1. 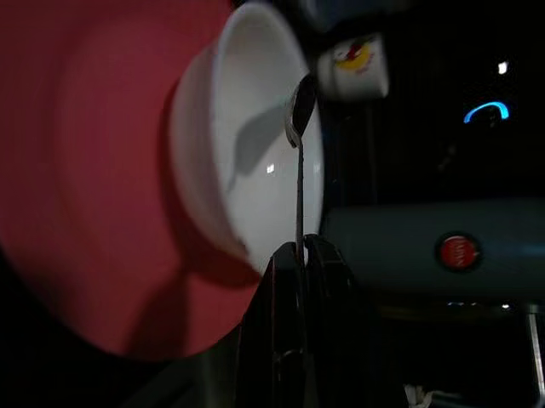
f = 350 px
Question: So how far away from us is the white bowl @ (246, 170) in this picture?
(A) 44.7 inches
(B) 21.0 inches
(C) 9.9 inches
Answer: (C)

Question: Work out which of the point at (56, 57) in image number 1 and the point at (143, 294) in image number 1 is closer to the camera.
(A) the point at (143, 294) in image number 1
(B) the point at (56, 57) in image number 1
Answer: (B)

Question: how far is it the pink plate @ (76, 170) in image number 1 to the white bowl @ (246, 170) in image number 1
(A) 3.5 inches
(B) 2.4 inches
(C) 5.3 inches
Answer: (C)

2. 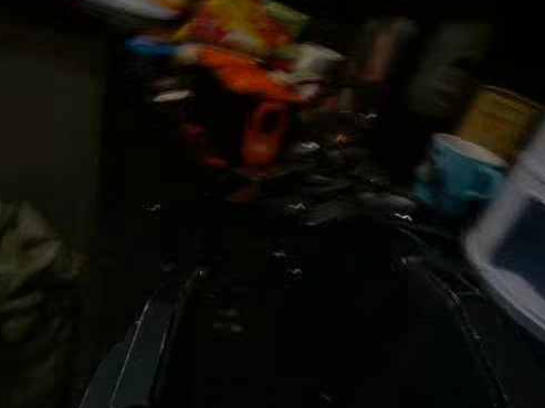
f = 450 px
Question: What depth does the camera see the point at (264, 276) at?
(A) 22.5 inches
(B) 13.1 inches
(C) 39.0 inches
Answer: (B)

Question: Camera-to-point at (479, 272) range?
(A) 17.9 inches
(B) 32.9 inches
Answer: (A)

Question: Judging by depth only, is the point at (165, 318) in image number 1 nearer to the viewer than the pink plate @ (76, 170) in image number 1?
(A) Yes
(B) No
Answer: (B)

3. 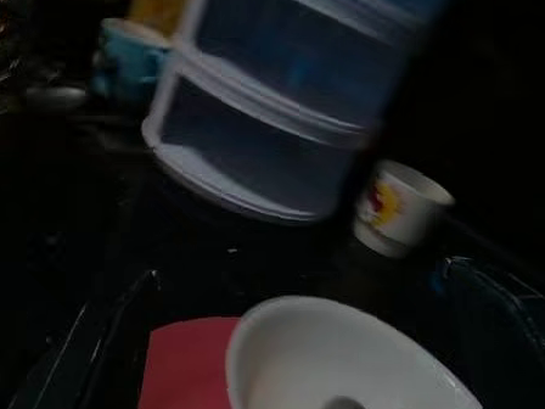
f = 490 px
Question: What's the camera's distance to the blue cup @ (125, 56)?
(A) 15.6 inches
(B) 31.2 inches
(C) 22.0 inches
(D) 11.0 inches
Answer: (C)

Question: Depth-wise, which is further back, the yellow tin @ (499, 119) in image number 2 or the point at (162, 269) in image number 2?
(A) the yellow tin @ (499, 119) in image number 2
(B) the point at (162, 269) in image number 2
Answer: (A)

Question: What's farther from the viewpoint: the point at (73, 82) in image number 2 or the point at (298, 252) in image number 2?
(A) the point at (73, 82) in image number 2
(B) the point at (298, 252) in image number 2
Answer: (A)

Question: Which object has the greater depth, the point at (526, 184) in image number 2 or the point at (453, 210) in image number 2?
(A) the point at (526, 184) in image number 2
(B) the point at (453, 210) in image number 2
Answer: (B)

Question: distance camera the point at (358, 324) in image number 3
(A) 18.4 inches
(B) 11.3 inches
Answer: (B)

